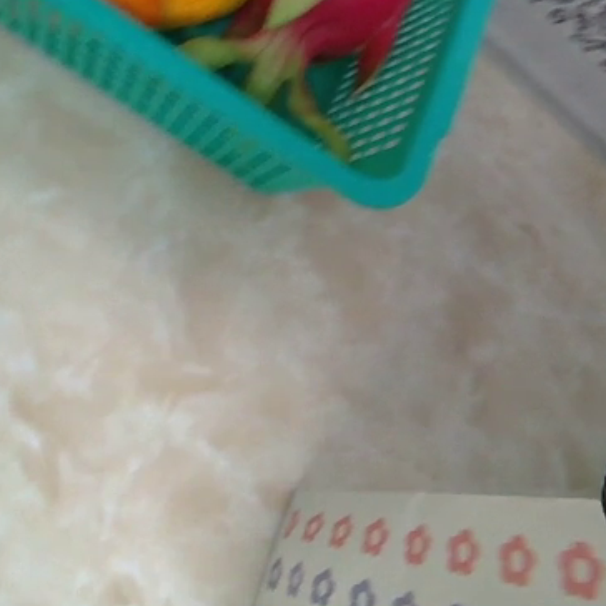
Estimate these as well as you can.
How far do the fingertips need to slide left or right to match up with the teal basket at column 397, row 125?

2.2in right.

How far should I advance the hand so its fingertips are level with the teal basket?

10.0in.

